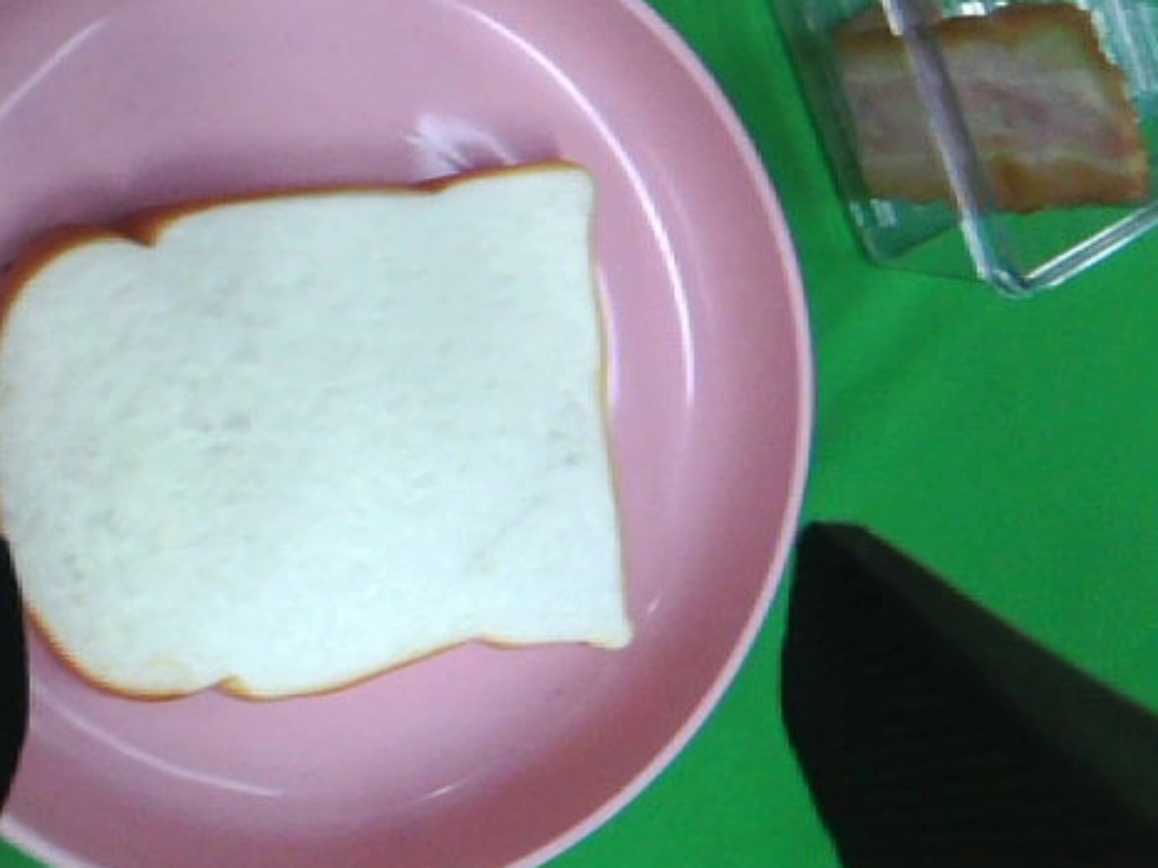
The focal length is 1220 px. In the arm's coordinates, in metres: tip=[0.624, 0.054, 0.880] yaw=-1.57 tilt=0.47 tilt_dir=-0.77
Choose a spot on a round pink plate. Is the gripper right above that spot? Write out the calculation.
Round pink plate: at (261, 28)
Where the gripper would land: (180, 438)
Gap right in the picture ~ 0.018 m
Gap up in the picture ~ 0.082 m
Picture right, in the arm's axes = (cos(yaw), sin(yaw)) = (cos(-1.57), sin(-1.57)) = (0.001, -1.000)
Picture up, in the arm's axes = (-sin(yaw), cos(yaw)) = (1.000, 0.001)
Move = gap right * picture right + gap up * picture up = 0.018 * (0.001, -1.000) + 0.082 * (1.000, 0.001) = (0.082, -0.018) m
New position = tip + move = (0.624, 0.054) + (0.082, -0.018) = (0.706, 0.036) m
Distance to move = sqrt(0.082**2 + (-0.018)**2) = 0.084 m
Lined up (within 0.02 m)? 0.084 >= 0.02, so no
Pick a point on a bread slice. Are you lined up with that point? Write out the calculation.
Bread slice: at (298, 455)
Where the gripper would land: (180, 438)
Gap right in the picture ~ 0.022 m
Gap up in the picture ~ -0.003 m
Picture right, in the arm's axes = (cos(yaw), sin(yaw)) = (cos(-1.57), sin(-1.57)) = (0.001, -1.000)
Picture up, in the arm's axes = (-sin(yaw), cos(yaw)) = (1.000, 0.001)
Move = gap right * picture right + gap up * picture up = 0.022 * (0.001, -1.000) + (-0.003) * (1.000, 0.001) = (-0.003, -0.022) m
New position = tip + move = (0.624, 0.054) + (-0.003, -0.022) = (0.621, 0.032) m
Distance to move = sqrt((-0.003)**2 + (-0.022)**2) = 0.022 m
Lined up (within 0.02 m)? 0.022 >= 0.02, so no
